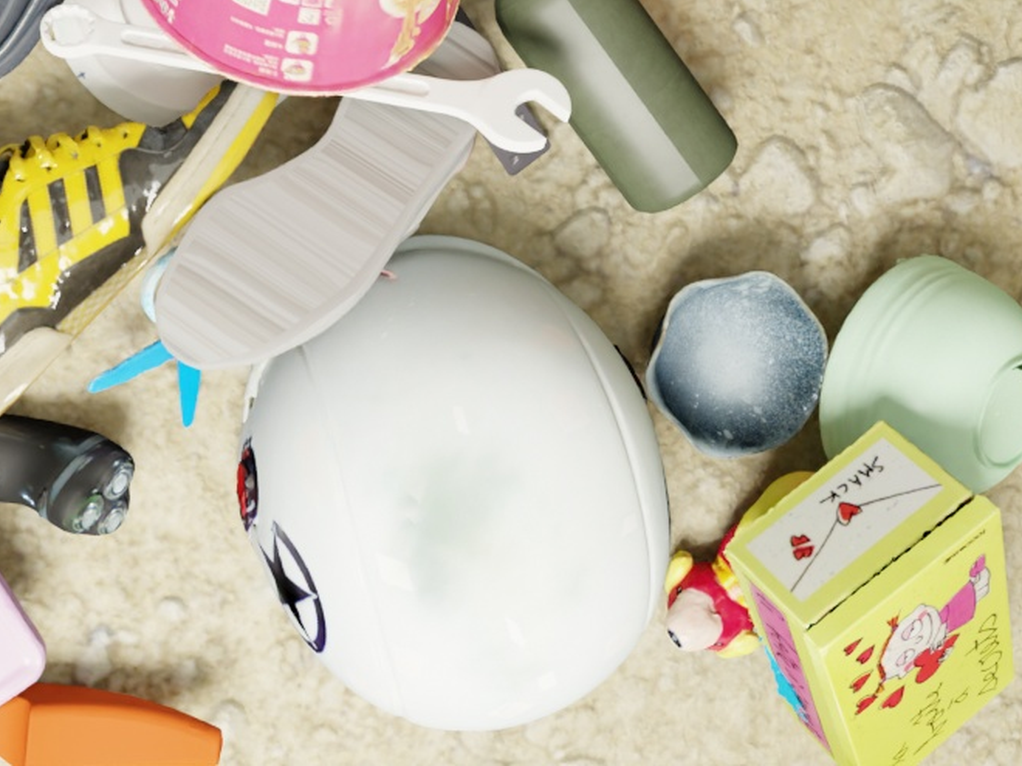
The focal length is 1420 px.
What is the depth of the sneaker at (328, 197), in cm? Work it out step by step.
Opposite edges: (155, 327), (500, 68)
Physical size across the view: about 22.8 cm
Apparent size = sqrt((500 - 155)^2 + (327 - 68)^2) = 431 px
Distance = focal length * physical size / apparent size = 1420 * 22.8 / 431 = 75.1 cm
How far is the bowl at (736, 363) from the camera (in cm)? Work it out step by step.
Opposite edges: (737, 274), (736, 457)
Physical size across the view: about 10.7 cm
Apparent size = sqrt((737 - 736)^2 + (457 - 274)^2) = 183 px
Distance = focal length * physical size / apparent size = 1420 * 10.7 / 183 = 83.0 cm
